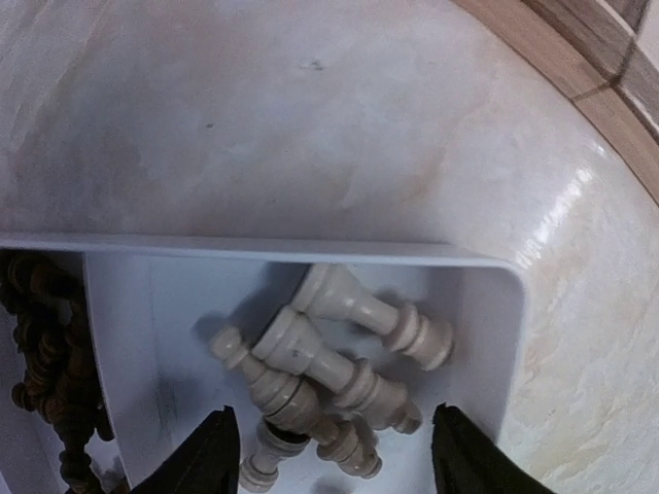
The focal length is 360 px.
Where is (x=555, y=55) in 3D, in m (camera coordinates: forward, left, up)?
(0.084, -0.067, 0.058)

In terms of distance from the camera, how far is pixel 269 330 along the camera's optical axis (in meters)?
0.096

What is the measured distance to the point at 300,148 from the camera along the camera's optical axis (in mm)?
104

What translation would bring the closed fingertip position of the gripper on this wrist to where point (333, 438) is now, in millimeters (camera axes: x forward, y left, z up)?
(5, 1, -7)

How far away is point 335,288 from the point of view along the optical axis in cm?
9.4

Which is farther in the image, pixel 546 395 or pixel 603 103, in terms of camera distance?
pixel 546 395

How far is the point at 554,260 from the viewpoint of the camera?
0.106 m

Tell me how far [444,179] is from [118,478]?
17.5cm

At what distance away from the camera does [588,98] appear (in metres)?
0.089

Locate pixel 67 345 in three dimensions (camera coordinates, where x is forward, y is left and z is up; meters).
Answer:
(0.097, 0.088, -0.033)

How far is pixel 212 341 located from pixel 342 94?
82 mm

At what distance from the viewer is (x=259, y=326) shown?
0.354 ft

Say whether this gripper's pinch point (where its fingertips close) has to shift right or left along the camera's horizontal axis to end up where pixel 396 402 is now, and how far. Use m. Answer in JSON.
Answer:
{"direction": "right", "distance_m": 0.018}

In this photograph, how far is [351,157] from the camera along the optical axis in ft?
0.341

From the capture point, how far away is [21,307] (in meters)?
0.098

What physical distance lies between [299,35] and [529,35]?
0.232 ft

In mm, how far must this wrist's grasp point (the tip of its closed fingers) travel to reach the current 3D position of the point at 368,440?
19

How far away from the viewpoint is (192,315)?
0.108 meters

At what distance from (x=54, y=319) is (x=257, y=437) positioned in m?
0.081

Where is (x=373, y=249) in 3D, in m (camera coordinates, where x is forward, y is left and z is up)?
(0.094, -0.011, 0.000)

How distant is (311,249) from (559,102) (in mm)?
96

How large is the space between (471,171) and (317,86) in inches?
2.07

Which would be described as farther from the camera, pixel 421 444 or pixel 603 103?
pixel 421 444

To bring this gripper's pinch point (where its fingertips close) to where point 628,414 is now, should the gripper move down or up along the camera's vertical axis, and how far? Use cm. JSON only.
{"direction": "down", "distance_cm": 2.5}
